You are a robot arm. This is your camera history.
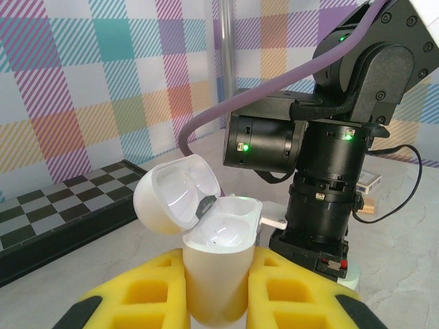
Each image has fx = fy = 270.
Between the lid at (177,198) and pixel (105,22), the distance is 0.65m.
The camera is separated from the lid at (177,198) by 0.08m.
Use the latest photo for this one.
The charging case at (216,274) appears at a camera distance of 0.07m.
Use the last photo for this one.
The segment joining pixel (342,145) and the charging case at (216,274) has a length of 0.19m.
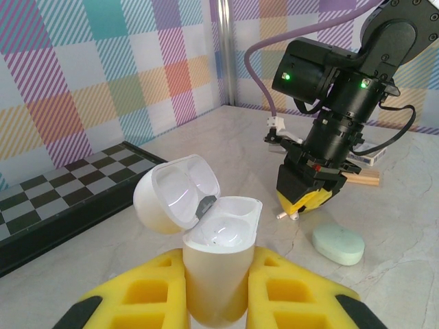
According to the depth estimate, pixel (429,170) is 0.46m from the camera.
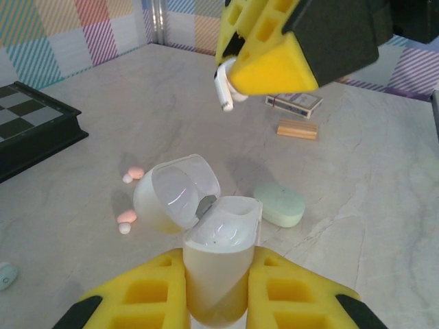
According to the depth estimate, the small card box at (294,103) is 0.48m from the camera.
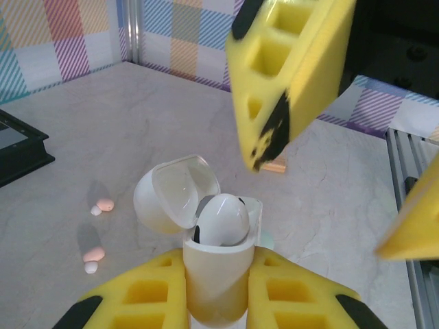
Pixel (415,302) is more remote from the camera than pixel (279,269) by 0.22m.
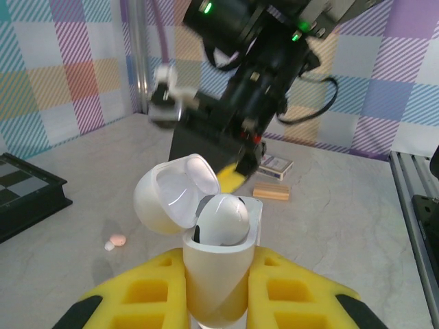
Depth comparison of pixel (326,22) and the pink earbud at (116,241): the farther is the pink earbud at (116,241).
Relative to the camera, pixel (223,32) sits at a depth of 0.25m.
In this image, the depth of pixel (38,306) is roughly 0.28m.
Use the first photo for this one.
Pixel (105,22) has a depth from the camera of 0.59m.
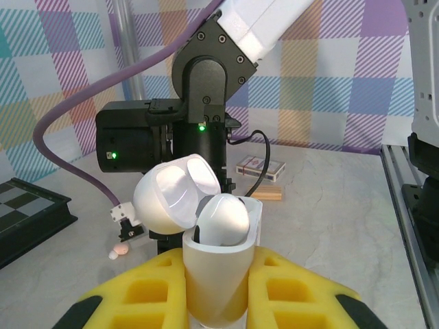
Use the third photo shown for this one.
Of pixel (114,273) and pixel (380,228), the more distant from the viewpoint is pixel (380,228).
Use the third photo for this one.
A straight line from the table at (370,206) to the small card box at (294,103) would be 0.23m long.
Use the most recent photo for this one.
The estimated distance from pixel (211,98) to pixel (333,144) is 0.59m.
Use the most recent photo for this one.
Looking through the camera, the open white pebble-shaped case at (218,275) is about 0.07m away.
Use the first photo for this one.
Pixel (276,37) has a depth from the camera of 0.78m.
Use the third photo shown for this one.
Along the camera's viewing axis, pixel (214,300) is 0.07m out.
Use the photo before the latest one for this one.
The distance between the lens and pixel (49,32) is 0.58m.
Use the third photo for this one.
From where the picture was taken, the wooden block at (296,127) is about 0.43m away.
